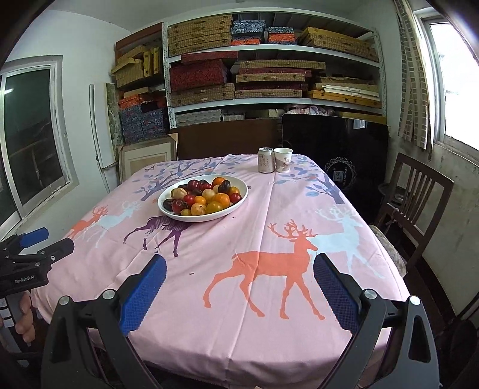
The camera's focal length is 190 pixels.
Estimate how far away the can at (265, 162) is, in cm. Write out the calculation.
Real size: about 9.8 cm
Edges: (265, 147), (266, 173)
Apparent size = sqrt((266 - 265)^2 + (173 - 147)^2) = 26 px
Distance from the camera = focal length * real size / apparent size = 190 * 9.8 / 26 = 71.6 cm
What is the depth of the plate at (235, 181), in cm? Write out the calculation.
Real size: about 25.0 cm
Edges: (158, 205), (248, 191)
Apparent size = sqrt((248 - 158)^2 + (205 - 191)^2) = 91 px
Distance from the camera = focal length * real size / apparent size = 190 * 25.0 / 91 = 52.2 cm
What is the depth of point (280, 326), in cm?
20.1
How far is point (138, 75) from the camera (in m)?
1.210
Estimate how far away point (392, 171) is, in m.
1.212
